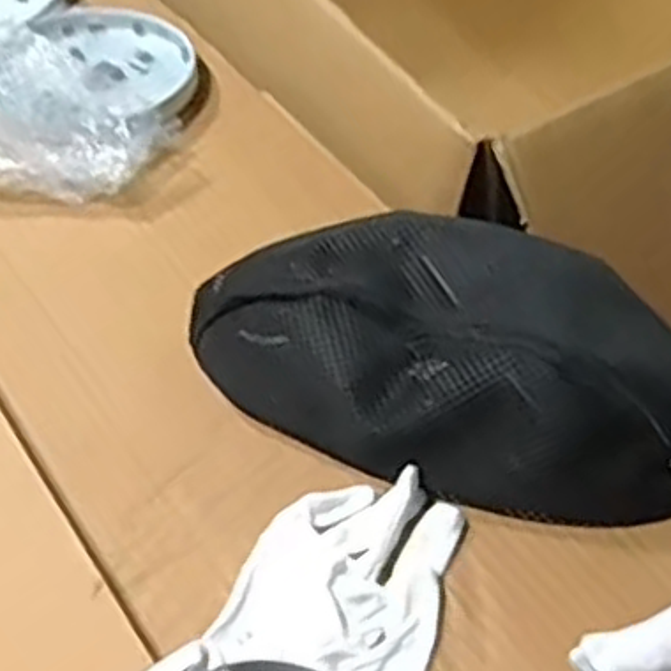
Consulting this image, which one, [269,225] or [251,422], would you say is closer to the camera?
[251,422]

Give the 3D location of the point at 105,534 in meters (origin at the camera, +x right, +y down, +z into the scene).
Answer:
(-0.110, 0.097, 0.512)

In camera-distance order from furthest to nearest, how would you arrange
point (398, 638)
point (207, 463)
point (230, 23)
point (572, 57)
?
point (572, 57) > point (230, 23) > point (207, 463) > point (398, 638)

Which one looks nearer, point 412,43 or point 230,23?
point 230,23

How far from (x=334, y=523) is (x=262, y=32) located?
38.7 centimetres

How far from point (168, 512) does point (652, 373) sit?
0.246 m

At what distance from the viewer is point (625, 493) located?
19.17 inches

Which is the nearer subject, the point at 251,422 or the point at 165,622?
the point at 165,622

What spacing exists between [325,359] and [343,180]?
19.4cm

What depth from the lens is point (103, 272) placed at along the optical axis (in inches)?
24.44

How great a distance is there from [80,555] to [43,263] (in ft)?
0.690

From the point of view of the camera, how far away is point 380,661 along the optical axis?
455 millimetres

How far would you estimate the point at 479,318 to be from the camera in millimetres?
499

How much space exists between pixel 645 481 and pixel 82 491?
0.279 meters

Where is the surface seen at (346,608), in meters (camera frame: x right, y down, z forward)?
(0.006, 0.125, 0.468)

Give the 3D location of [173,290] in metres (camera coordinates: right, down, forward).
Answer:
(-0.091, -0.025, 0.609)

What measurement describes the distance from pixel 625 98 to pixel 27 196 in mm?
371

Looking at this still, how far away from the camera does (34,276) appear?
62.2 cm

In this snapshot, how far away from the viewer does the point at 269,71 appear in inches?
28.91

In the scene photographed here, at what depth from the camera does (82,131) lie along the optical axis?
640 mm

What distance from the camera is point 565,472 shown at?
489 millimetres

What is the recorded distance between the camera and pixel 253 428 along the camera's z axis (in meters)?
0.542

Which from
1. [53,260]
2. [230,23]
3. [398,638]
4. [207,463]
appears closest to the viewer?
[398,638]
